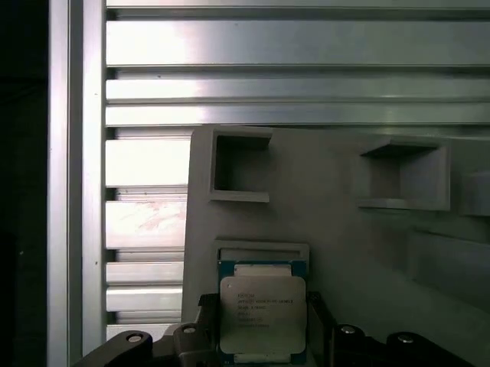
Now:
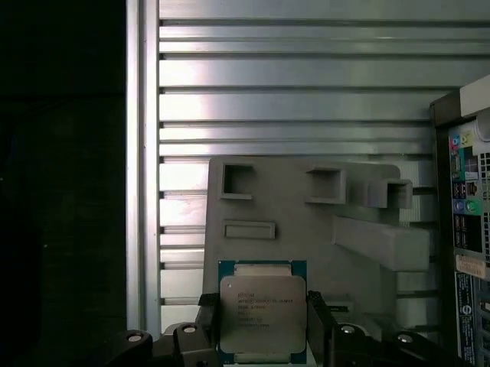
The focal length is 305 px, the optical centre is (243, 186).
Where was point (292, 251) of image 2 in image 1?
[336, 292]
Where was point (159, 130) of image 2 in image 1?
[106, 82]
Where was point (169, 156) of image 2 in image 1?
[123, 127]
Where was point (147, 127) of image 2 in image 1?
[85, 76]
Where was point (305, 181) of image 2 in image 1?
[359, 170]
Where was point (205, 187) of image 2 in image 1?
[185, 181]
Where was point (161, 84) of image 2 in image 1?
[109, 4]
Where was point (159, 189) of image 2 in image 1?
[105, 184]
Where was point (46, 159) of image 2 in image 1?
[21, 153]
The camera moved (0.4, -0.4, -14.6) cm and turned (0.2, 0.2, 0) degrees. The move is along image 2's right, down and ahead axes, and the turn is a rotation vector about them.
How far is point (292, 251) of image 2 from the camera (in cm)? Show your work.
Same point in image 1: (336, 292)
Lens distortion: small
Corrected for the turn = (336, 292) rotated by (-0.2, -0.2, 0) degrees = (335, 293)
Shift in x = 335 - 292 = 43 px
Pixels from centre = 335 - 243 = 92 px
Depth = (focal length * move right - pixels from centre * move ahead) / shift = (305 * 0.4 - 92 * (-14.6)) / 43 = (122 - (-1343.2)) / 43 = 1465.2 / 43 = 34.1 cm
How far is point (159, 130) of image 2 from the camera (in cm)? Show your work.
Same point in image 1: (106, 82)
Lens distortion: small
Corrected for the turn = (106, 82) rotated by (-0.2, -0.2, 0) degrees = (105, 83)
Shift in x = 105 - 159 = -54 px
Pixels from centre = 105 - 243 = -138 px
Depth = (focal length * move right - pixels from centre * move ahead) / shift = (305 * 0.4 - (-138) * (-14.6)) / (-54) = (122 - 2014.8) / (-54) = -1892.8 / (-54) = 35.1 cm
